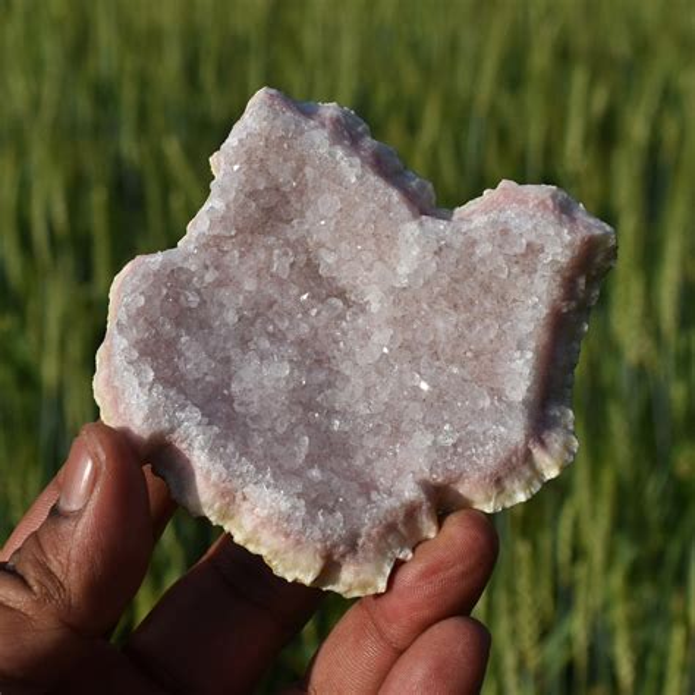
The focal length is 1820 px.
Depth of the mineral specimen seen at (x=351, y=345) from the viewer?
34.5 cm

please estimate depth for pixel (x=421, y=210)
35.1 cm

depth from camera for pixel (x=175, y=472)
33.3 cm

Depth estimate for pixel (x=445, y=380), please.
34.4 cm

